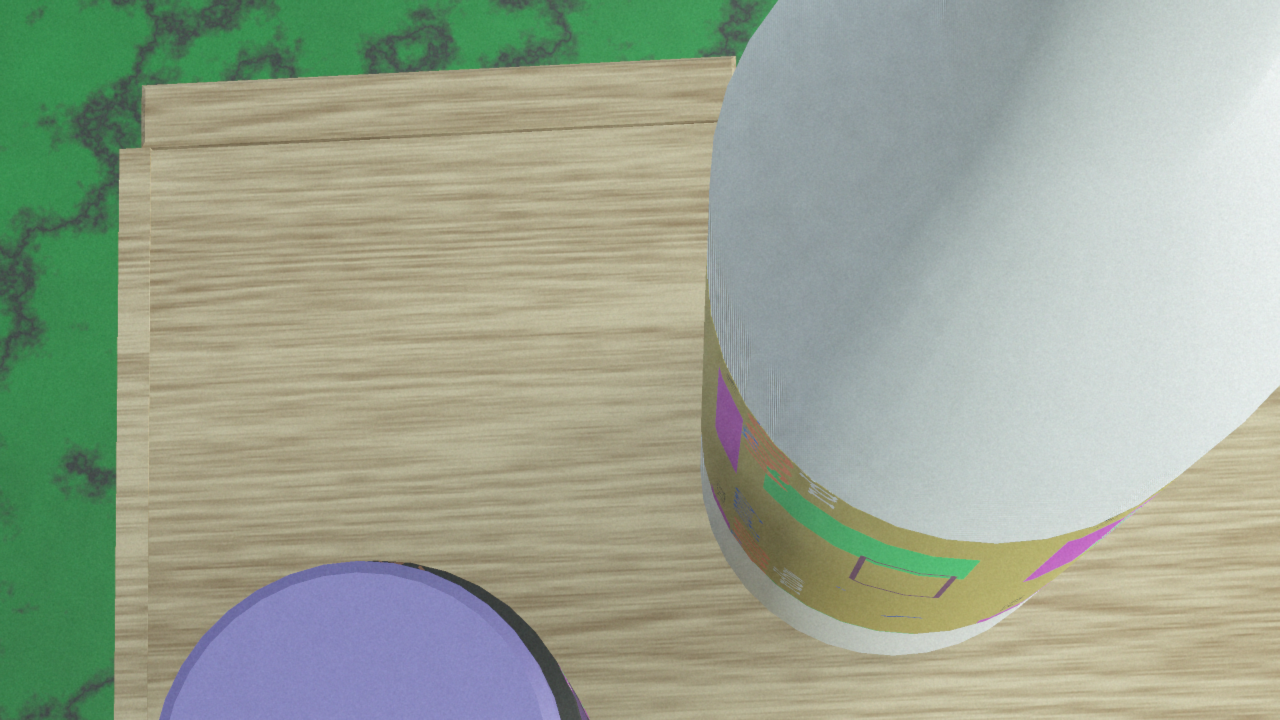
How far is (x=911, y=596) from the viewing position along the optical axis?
1.151 feet

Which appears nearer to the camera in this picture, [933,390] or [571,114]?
[933,390]

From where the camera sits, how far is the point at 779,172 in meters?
0.250

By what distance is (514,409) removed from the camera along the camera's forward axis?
45.2 centimetres

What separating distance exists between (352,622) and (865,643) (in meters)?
0.131

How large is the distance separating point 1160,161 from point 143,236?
0.968ft

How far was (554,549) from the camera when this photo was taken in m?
0.445

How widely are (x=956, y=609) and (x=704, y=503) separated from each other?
0.090m

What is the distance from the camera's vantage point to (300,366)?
45.5 cm

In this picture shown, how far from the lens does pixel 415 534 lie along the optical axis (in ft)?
1.466

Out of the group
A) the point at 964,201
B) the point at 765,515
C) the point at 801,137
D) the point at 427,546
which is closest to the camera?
the point at 964,201

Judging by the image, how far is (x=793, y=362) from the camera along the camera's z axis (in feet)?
0.848

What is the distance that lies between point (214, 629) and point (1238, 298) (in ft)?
0.528

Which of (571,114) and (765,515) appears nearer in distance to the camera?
(765,515)

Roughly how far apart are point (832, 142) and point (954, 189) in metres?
0.020

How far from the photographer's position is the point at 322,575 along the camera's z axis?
32.6 centimetres

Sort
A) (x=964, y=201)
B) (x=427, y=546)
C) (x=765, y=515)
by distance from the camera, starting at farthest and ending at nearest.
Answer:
(x=427, y=546) > (x=765, y=515) > (x=964, y=201)

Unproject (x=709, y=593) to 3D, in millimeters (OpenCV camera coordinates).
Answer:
(14, 47, 443)

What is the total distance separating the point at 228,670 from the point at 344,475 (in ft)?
0.422

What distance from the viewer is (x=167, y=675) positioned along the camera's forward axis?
17.37 inches

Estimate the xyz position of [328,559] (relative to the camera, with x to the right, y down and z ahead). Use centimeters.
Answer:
(-6.3, 4.0, 44.6)

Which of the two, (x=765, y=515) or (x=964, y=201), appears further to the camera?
(x=765, y=515)

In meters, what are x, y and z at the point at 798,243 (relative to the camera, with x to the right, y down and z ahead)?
(0.018, -0.013, 0.248)
